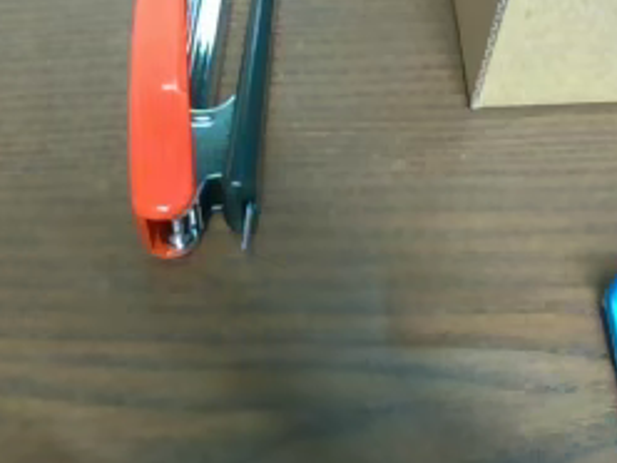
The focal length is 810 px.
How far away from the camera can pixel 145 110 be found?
0.643 feet

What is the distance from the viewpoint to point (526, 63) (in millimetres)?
214

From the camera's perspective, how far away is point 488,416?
18.3cm

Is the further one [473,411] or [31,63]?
[31,63]

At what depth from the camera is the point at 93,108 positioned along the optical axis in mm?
227

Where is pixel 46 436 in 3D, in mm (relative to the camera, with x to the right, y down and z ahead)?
(-60, 47, 177)

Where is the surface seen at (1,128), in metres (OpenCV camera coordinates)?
(-0.087, -0.029, 0.223)

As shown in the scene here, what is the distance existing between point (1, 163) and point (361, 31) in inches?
4.32

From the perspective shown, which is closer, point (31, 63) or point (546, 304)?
point (546, 304)

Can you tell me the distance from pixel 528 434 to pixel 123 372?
0.304 ft

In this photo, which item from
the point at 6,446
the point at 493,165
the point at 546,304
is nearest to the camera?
the point at 6,446

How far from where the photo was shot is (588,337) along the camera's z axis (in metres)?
0.194

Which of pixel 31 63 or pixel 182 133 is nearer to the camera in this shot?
pixel 182 133

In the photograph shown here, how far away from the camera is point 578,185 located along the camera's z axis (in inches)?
8.51

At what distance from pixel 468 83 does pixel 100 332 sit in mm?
118

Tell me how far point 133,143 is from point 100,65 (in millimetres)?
55

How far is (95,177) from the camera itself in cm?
21.5

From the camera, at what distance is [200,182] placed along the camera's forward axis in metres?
0.196

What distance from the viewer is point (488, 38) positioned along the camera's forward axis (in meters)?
0.207

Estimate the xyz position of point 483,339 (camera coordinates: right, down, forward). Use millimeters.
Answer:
(40, 26, 193)

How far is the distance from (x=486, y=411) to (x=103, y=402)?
0.087m

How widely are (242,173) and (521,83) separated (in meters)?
0.077

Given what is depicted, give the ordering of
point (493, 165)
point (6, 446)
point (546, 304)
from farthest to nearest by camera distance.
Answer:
1. point (493, 165)
2. point (546, 304)
3. point (6, 446)
